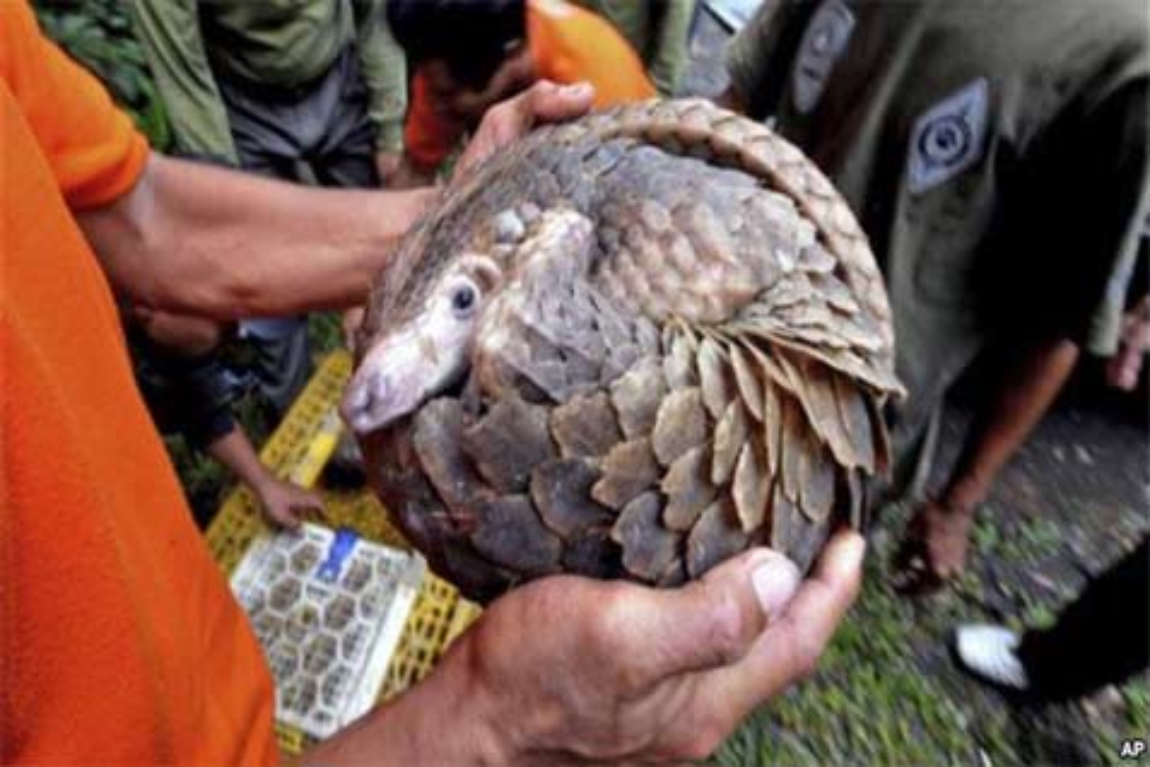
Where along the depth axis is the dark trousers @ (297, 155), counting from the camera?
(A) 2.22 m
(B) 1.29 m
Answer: A
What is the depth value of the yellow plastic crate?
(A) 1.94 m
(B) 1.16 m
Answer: A
